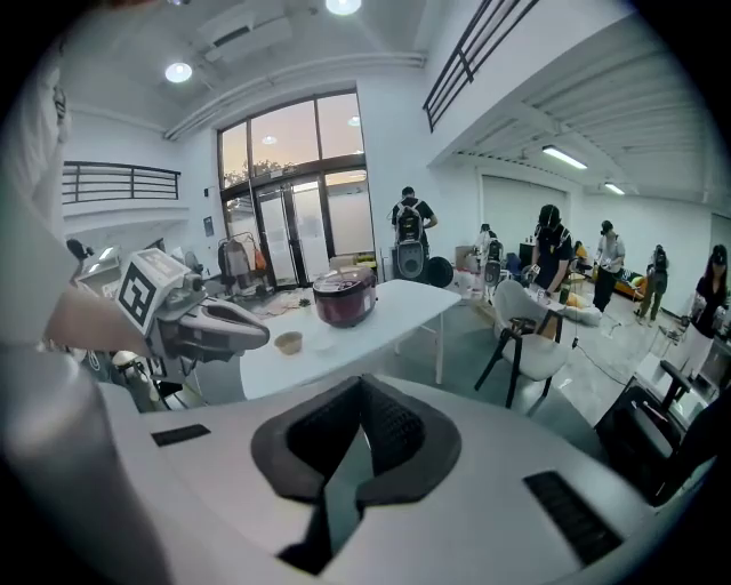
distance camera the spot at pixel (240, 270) About 3.43 m.
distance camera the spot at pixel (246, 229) About 3.49 m.
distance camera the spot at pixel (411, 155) About 2.82 m.
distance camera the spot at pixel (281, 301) About 3.39 m.
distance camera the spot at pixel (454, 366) About 1.36 m.
